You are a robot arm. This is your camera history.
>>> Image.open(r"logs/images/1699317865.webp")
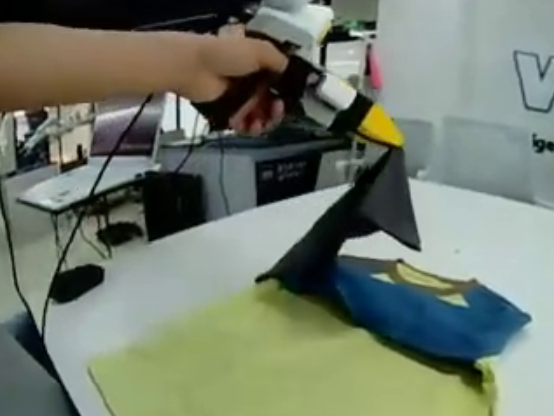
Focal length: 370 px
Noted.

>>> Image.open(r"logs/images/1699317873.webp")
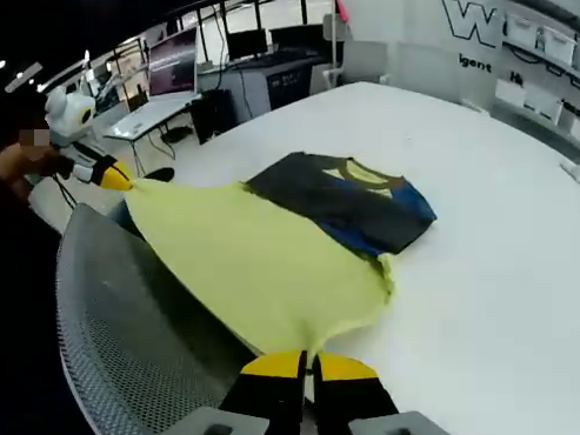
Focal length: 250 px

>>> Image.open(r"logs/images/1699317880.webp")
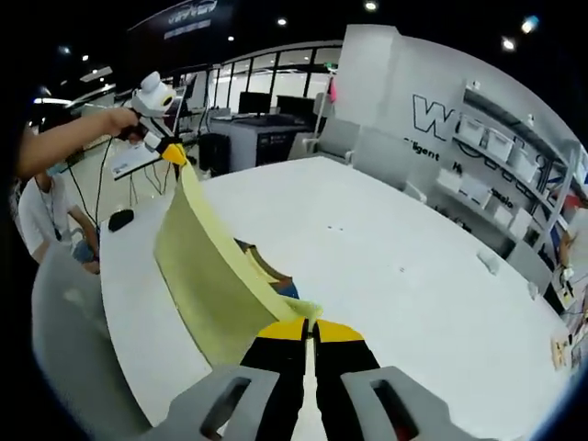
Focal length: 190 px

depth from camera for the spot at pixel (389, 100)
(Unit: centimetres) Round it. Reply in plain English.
Its depth is about 198 cm.
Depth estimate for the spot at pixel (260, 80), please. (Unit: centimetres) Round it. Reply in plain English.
Roughly 368 cm from the viewpoint.
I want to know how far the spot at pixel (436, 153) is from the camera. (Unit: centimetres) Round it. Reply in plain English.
Around 190 cm.
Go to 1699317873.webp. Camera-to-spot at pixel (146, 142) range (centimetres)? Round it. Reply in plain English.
Close to 304 cm.
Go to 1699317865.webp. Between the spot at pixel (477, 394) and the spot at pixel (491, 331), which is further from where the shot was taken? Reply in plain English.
The spot at pixel (491, 331), I'd say.
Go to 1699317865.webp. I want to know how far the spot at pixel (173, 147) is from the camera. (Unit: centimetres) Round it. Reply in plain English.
298 cm or so.
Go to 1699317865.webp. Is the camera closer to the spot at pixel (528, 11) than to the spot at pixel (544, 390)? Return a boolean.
false
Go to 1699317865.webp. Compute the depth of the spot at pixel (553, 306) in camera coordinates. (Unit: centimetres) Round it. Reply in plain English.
Its depth is about 38 cm.
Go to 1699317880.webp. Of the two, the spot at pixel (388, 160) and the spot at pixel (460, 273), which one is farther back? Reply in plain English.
The spot at pixel (388, 160) is further.
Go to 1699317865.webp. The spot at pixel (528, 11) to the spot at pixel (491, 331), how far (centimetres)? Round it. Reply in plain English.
That's roughly 286 cm.
